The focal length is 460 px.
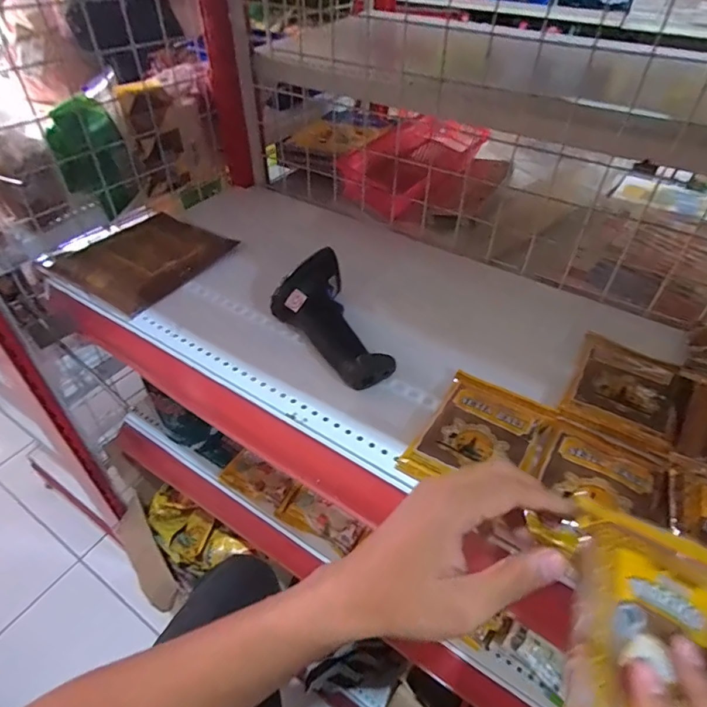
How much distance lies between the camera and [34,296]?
591mm

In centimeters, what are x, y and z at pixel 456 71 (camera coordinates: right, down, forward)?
(11.5, -31.3, 51.4)

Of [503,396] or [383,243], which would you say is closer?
[503,396]

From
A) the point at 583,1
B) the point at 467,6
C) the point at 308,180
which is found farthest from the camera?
the point at 467,6

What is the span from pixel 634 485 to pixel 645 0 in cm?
157.1

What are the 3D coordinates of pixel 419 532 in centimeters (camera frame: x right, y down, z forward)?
(3.7, 10.0, 25.7)

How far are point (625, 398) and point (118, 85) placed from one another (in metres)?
0.728

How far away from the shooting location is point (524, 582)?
9.45 inches

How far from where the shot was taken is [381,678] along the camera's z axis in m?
0.820

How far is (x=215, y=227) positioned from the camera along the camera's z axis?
2.479 ft

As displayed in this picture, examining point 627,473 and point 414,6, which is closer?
point 627,473

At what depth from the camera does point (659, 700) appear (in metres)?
0.199

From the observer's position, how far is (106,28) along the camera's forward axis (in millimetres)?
554

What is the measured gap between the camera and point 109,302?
1.797ft

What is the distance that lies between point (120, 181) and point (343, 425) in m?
0.493

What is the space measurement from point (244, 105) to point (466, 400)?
1.840ft

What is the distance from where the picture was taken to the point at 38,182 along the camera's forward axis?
56.3 cm

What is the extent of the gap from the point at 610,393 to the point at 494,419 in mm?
121

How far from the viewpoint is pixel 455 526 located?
25.5 centimetres

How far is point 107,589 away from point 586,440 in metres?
1.192

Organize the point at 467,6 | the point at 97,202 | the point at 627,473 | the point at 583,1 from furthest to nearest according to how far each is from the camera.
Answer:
the point at 467,6 → the point at 583,1 → the point at 97,202 → the point at 627,473

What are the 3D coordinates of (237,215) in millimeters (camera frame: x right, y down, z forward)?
(-191, -229, 765)
